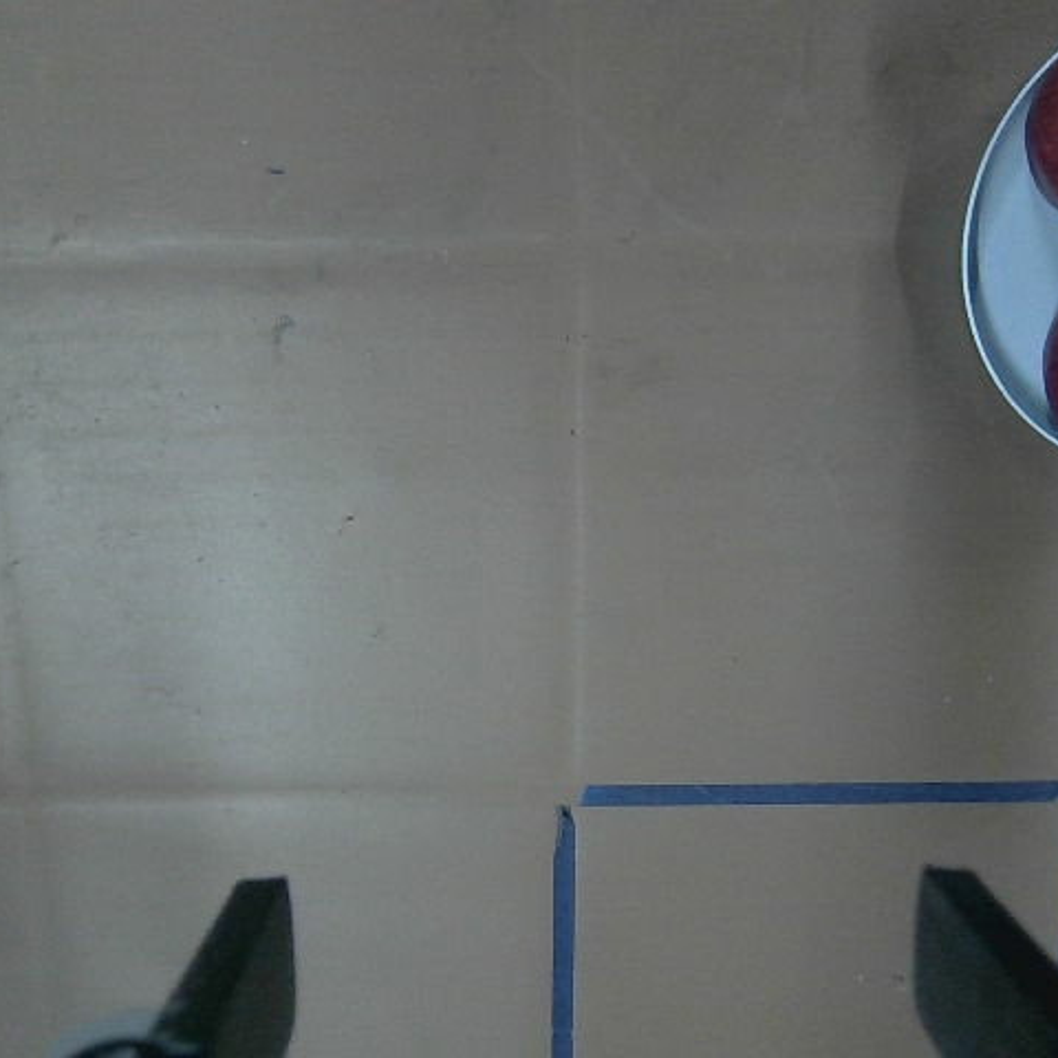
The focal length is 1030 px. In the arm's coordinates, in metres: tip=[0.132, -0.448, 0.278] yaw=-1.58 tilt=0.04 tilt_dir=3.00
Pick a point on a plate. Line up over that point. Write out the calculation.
Plate: pixel (992, 289)
Going straight down, the gripper lands at: (555, 566)
Error right in the image ≈ 0.174 m
Error up in the image ≈ 0.111 m
Image right, in the arm's axes = (cos(yaw), sin(yaw)) = (cos(-1.58), sin(-1.58)) = (-0.009, -1.000)
Image up, in the arm's axes = (-sin(yaw), cos(yaw)) = (1.000, -0.009)
Move = error right × image right + error up × image up = 0.174 × (-0.009, -1.000) + 0.111 × (1.000, -0.009) = (0.109, -0.175) m
Goal = tip + move = (0.132, -0.448) + (0.109, -0.175) = (0.241, -0.623) m
Length of the move = √(0.109² + (-0.175)²) = 0.206 m
Lined up already (within 0.02 m)? 0.206 ≥ 0.02, so no
